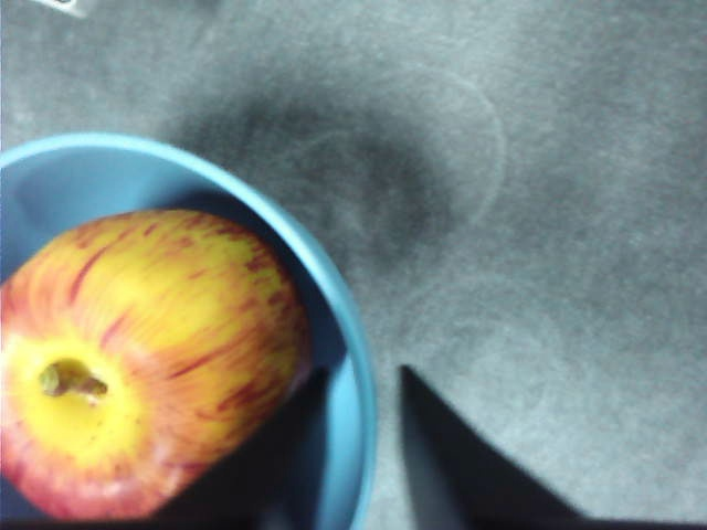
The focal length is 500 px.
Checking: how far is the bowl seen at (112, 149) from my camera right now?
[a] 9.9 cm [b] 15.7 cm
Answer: a
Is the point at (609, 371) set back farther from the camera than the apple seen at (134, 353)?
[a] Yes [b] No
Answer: a
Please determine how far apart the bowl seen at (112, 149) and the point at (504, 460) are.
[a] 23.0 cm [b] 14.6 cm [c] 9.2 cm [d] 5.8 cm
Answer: c
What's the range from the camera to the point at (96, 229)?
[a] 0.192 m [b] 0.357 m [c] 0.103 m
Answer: c
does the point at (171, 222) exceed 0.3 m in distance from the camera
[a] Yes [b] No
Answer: b
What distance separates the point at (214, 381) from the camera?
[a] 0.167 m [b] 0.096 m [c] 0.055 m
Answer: b
